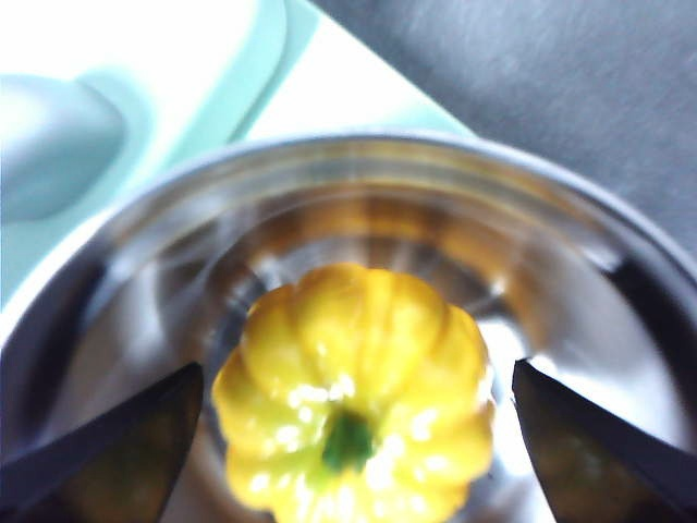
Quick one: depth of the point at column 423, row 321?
11.7cm.
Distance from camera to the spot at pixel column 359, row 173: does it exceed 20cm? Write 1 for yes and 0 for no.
0
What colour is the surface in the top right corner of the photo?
It is dark grey.
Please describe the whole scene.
A shiny yellow toy-like pumpkin with a green stem sits inside a round, reflective metal container. Two dark gripper fingers reach in from the left and right edges. Behind the container are a pale green and white object and a dark grey surface.
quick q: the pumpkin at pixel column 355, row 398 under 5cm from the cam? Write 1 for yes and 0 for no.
0
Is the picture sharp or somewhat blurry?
It is somewhat blurry, with bright glare in places.
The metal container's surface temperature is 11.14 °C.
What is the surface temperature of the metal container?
11.14 °C
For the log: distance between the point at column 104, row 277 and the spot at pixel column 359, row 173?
5.5cm.
